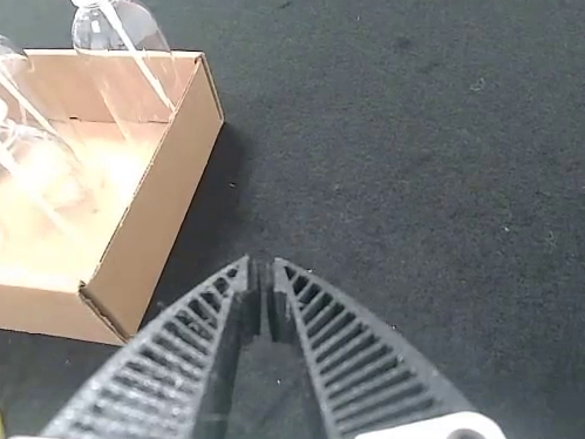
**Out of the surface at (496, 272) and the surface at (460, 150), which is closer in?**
surface at (496, 272)

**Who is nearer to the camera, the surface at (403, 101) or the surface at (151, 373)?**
surface at (151, 373)

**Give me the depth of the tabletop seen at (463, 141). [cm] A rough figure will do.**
29

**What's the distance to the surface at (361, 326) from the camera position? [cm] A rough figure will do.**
11

